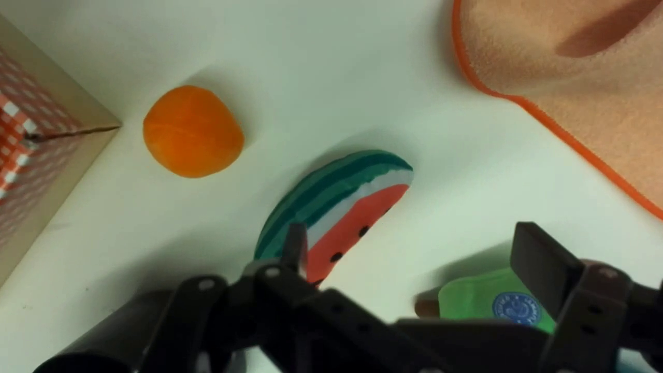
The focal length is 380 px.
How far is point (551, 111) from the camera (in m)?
0.229
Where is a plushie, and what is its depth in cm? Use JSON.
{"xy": [332, 207], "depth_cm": 20.9}
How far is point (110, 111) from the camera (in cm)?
25.7
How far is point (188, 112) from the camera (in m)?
0.213
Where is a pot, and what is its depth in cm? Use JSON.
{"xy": [111, 332], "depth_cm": 21.7}
